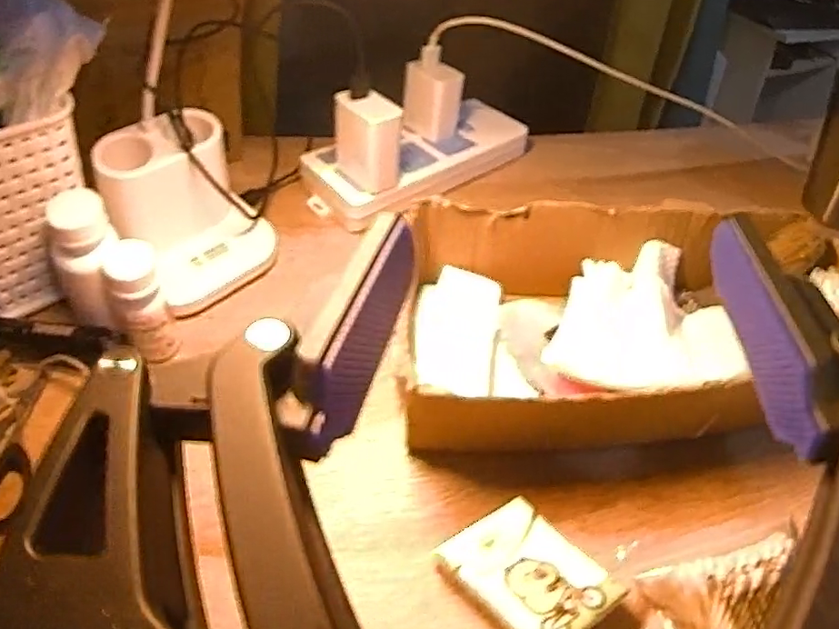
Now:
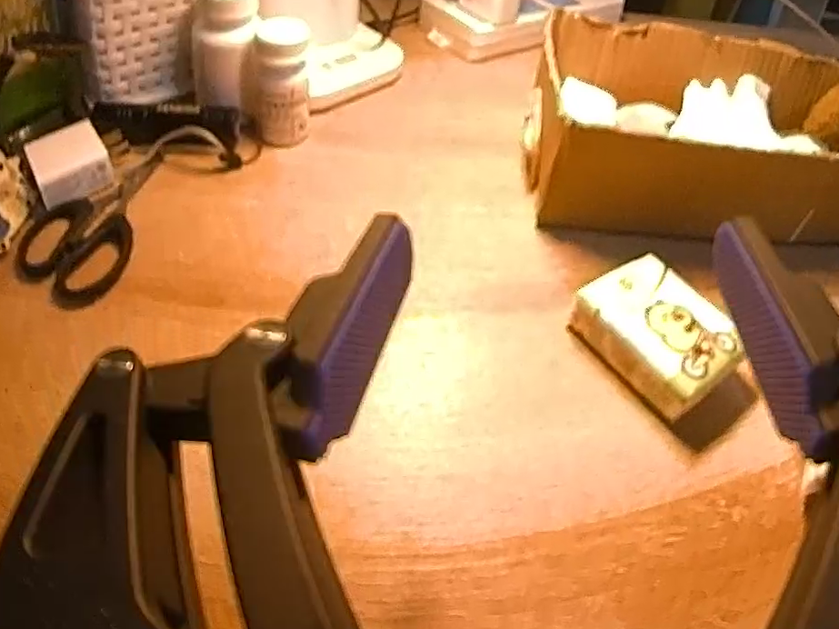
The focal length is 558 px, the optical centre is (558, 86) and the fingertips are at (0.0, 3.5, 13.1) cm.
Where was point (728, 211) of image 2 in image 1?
[611, 439]
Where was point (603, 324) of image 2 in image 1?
[462, 582]
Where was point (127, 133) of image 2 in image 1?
[13, 351]
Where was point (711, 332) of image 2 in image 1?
[577, 588]
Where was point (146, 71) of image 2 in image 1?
[23, 281]
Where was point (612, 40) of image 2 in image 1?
[488, 226]
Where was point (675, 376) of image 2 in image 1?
out of view
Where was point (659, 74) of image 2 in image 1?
[545, 259]
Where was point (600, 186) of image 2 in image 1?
[462, 433]
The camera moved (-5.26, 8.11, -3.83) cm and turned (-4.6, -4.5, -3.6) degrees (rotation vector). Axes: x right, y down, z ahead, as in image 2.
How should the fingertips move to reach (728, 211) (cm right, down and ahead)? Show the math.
Same point in image 1: (611, 439)
Lens distortion: too large to triangulate
Depth by eye: about 27.0 cm
Right of the camera: about 8.7 cm
Down from the camera: about 6.4 cm
From the fingertips = (right, down, depth) - fingertips = (8.7, 6.4, 27.0) - (0.0, 3.5, 13.1) = (8.7, 2.9, 13.9) cm
Would closing now pinch that exact spot? no
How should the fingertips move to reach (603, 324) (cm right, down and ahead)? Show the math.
Same point in image 1: (462, 582)
Lens distortion: too large to triangulate
Depth by eye: about 20.0 cm
Right of the camera: about 1.7 cm
Down from the camera: about 9.1 cm
From the fingertips = (right, down, depth) - fingertips = (1.7, 9.1, 20.0) - (0.0, 3.5, 13.1) = (1.7, 5.6, 6.9) cm
Would closing now pinch that exact spot? no
